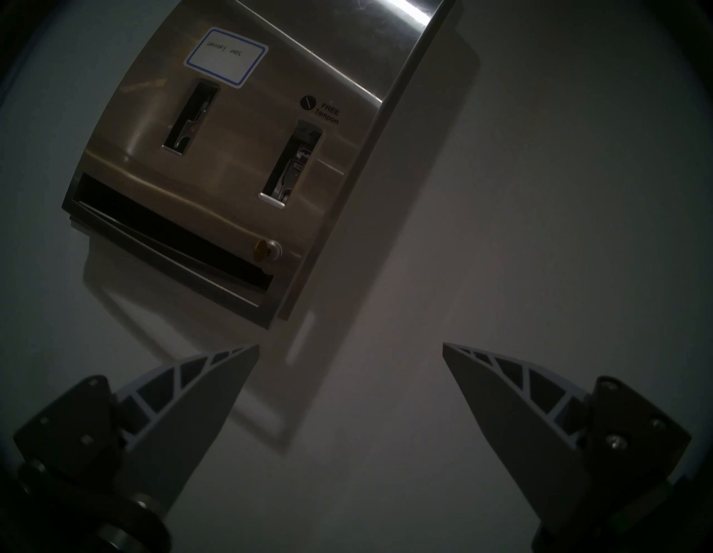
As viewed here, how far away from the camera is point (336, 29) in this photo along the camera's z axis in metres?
0.257

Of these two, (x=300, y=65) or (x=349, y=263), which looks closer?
(x=300, y=65)

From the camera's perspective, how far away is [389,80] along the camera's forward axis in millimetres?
262

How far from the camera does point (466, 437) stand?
0.494m

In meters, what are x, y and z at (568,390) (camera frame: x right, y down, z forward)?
(0.059, 0.032, 0.064)

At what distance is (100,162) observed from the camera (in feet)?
0.855

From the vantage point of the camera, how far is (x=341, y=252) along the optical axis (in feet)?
1.332

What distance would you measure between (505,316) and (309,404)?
14.83 inches

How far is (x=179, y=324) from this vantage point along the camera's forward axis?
0.363 meters

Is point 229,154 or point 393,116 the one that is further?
point 393,116

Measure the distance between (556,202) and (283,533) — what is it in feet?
2.752

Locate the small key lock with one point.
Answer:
[266,249]

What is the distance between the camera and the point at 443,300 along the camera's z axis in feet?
1.509

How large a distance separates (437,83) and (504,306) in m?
0.397

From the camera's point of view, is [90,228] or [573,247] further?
[573,247]

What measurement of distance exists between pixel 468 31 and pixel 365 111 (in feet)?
1.169

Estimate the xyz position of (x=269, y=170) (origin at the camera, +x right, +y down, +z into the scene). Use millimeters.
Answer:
(-86, -108, 275)

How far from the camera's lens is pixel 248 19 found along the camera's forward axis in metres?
0.252
